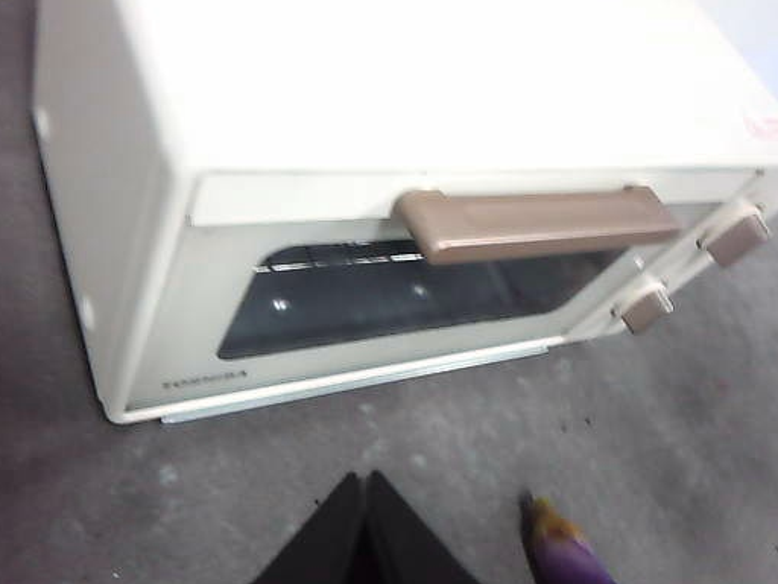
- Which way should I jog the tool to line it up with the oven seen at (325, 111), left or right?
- left
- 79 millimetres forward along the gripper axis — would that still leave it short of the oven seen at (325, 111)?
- yes
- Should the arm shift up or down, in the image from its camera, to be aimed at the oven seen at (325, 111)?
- up
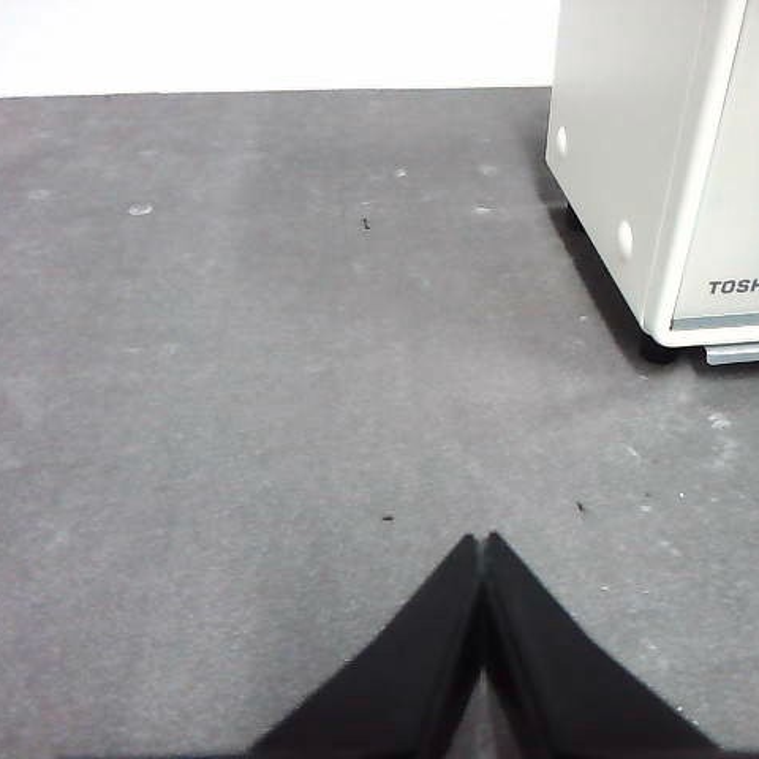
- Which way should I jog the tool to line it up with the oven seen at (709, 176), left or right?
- right
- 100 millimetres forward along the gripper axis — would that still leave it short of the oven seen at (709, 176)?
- yes
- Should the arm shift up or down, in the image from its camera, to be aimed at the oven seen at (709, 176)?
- up
